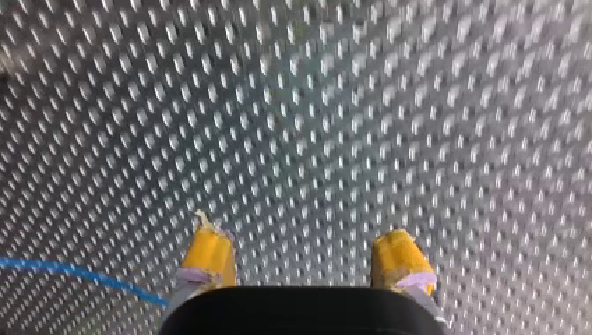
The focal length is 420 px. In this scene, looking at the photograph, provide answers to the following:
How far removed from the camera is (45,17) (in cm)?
28.4

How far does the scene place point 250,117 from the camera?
0.303 meters

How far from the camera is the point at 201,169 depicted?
13.25 inches

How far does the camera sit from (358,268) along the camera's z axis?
37.1 cm

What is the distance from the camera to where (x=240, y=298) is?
0.090 m

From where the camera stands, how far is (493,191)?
30.2 cm

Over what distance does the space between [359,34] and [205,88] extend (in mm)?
112

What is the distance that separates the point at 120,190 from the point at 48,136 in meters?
0.070

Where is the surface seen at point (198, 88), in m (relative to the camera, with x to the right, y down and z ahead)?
(-0.069, -0.064, 0.295)

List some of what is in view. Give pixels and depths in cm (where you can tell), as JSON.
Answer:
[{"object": "blue cable", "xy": [85, 274]}, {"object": "bare bench", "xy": [420, 105], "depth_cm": 27.4}]

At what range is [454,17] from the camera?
0.241m

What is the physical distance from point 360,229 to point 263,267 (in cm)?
10.4

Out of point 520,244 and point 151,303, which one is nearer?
point 520,244

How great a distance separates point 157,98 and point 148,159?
0.058 meters

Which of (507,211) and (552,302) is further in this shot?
(552,302)

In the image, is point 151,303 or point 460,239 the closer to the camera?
point 460,239

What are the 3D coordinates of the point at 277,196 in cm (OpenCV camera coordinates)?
(-1.7, 1.4, 33.9)

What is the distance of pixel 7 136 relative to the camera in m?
0.351
